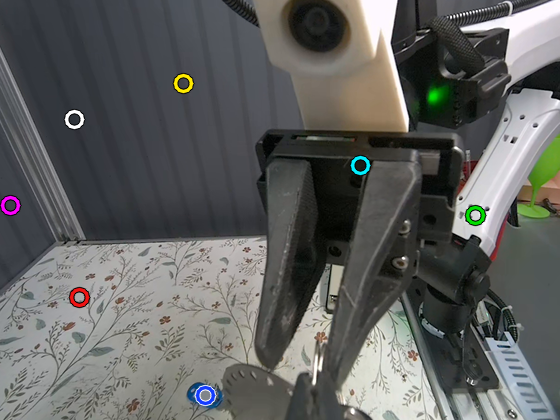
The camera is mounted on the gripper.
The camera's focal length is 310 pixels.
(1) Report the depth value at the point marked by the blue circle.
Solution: about 402 millimeters
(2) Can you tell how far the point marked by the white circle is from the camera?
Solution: about 681 millimeters
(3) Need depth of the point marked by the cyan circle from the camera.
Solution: about 136 millimeters
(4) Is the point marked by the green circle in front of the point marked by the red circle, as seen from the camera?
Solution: yes
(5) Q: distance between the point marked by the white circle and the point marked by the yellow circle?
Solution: about 243 millimeters
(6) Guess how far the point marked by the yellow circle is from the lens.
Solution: about 625 millimeters
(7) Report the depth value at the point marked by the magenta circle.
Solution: about 679 millimeters
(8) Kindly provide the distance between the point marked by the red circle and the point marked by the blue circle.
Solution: about 320 millimeters
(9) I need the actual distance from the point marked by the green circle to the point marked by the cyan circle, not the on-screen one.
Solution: about 295 millimeters
